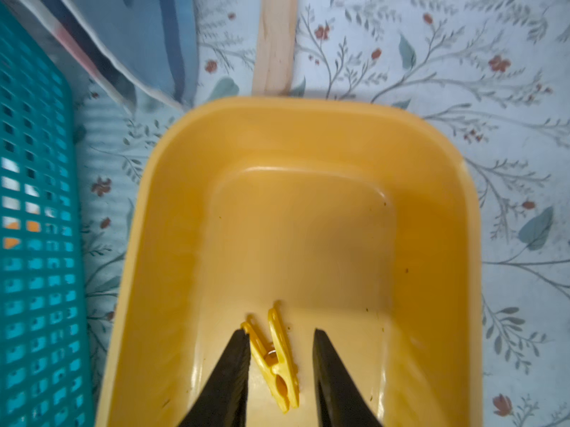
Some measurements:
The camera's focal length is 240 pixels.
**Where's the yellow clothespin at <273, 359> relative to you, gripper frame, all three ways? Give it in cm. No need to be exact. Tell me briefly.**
I'd say 0 cm left, 7 cm down and 4 cm forward.

